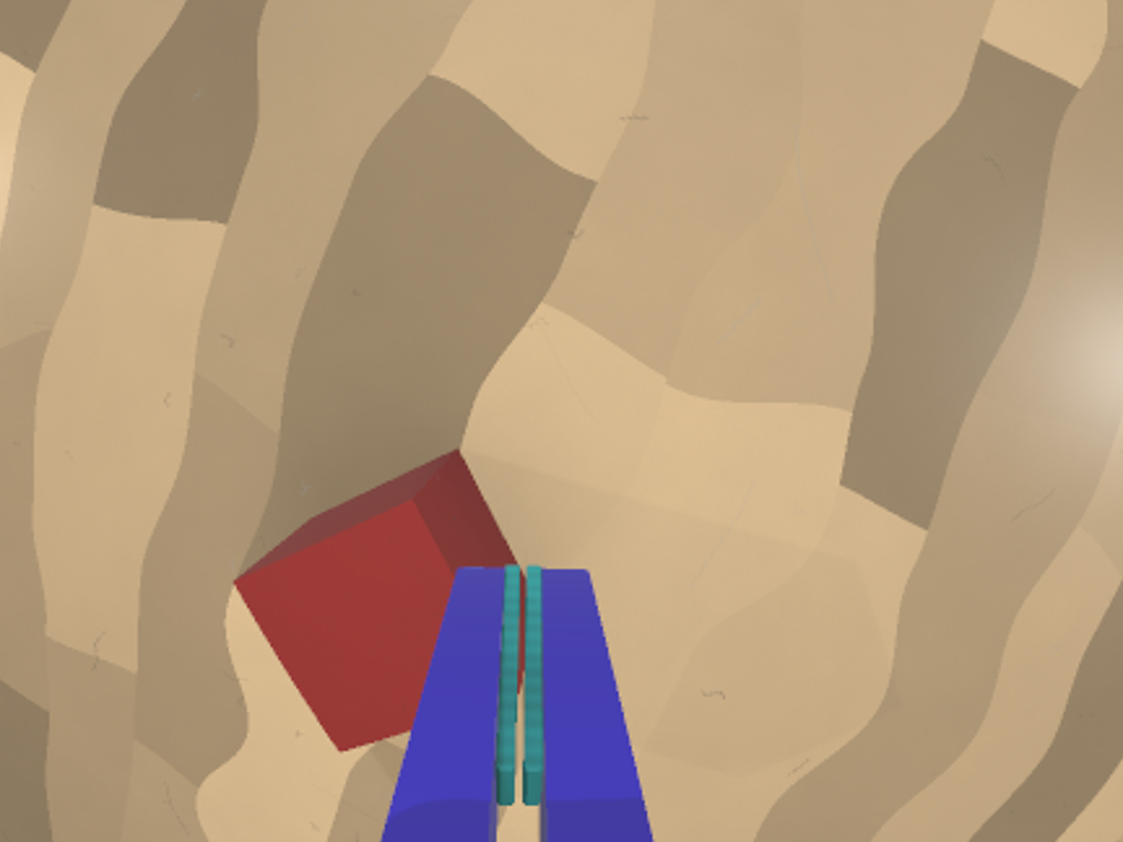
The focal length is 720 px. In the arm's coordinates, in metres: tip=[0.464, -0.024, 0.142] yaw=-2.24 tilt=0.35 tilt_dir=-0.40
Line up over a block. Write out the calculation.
Block: pixel (375, 596)
Spot straight below the gripper: (557, 452)
Offset right in the picture ≈ -0.037 m
Offset up in the picture ≈ -0.023 m
Picture right, in the arm's axes = (cos(yaw), sin(yaw)) = (cos(-2.24), sin(-2.24)) = (-0.620, -0.784)
Picture up, in the arm's axes = (-sin(yaw), cos(yaw)) = (0.784, -0.620)
Move = offset right * picture right + offset up * picture up = -0.037 * (-0.620, -0.784) + (-0.023) * (0.784, -0.620) = (0.005, 0.043) m
New position = tip + move = (0.464, -0.024) + (0.005, 0.043) = (0.469, 0.019) m
Length of the move = sqrt(0.005^2 + 0.043^2) = 0.043 m
Already lined up (within 0.02 m)? 0.043 >= 0.02, so no
